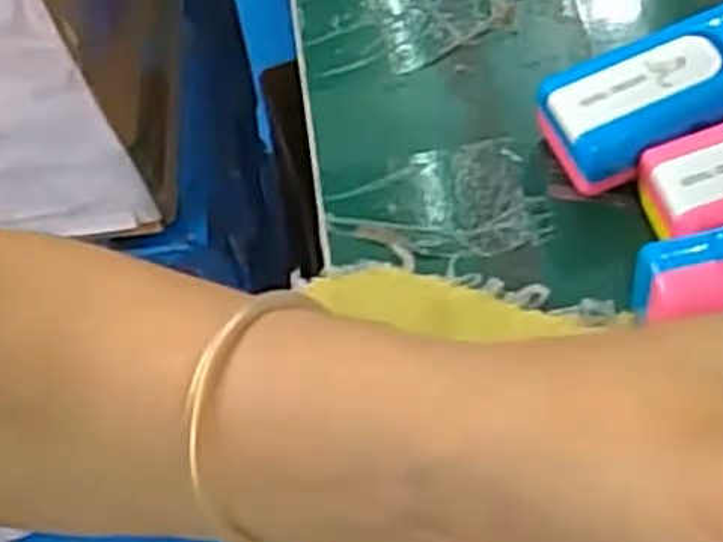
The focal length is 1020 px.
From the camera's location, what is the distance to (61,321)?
0.263 metres

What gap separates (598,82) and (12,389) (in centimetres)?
21.1

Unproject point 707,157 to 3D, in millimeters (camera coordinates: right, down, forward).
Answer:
(113, -37, 330)

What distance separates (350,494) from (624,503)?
65 millimetres

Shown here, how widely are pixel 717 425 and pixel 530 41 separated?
0.891 ft

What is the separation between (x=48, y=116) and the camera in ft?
1.607

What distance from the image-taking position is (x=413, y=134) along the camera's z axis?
1.282 feet

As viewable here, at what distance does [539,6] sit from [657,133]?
3.86 inches

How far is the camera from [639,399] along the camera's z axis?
168 mm

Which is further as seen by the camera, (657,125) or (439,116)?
(439,116)

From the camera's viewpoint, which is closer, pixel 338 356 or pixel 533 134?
pixel 338 356

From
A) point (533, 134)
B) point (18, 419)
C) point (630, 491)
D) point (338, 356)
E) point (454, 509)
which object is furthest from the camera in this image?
point (533, 134)

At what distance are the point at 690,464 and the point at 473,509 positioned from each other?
44mm

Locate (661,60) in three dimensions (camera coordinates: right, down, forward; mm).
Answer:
(102, -72, 345)

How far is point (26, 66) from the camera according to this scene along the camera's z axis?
0.461 meters

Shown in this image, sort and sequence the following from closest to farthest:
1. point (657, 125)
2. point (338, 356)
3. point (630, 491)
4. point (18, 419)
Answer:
1. point (630, 491)
2. point (338, 356)
3. point (18, 419)
4. point (657, 125)

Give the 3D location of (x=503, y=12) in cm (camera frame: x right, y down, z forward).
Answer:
(5.8, -10.5, 41.1)

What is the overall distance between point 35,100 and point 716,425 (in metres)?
0.394

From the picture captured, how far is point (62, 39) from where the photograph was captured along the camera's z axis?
17.74 inches

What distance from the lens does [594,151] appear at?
34.5cm

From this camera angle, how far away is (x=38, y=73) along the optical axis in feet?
1.525

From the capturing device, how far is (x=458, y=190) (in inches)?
14.81

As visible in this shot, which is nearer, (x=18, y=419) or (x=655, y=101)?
(x=18, y=419)
